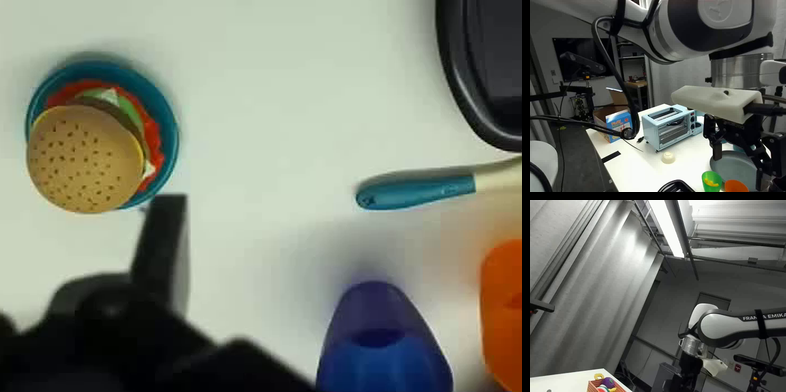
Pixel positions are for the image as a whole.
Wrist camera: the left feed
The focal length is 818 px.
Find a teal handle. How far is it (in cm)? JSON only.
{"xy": [417, 191], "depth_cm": 51.5}
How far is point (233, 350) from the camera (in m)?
0.097
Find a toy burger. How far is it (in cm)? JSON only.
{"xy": [86, 158], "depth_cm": 46.8}
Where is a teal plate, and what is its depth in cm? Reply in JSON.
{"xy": [165, 126], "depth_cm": 51.1}
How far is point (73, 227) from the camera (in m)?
0.553
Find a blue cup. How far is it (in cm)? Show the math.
Pixel: (383, 356)
Edges: (321, 350), (434, 338)
Apparent size = sqrt((434 - 321)^2 + (350 - 338)^2) = 114 px
Real size: about 6.6 cm
Distance from the camera = focal length * real size / apparent size = 818 * 6.6 / 114 = 47.4 cm
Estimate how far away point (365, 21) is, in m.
0.494
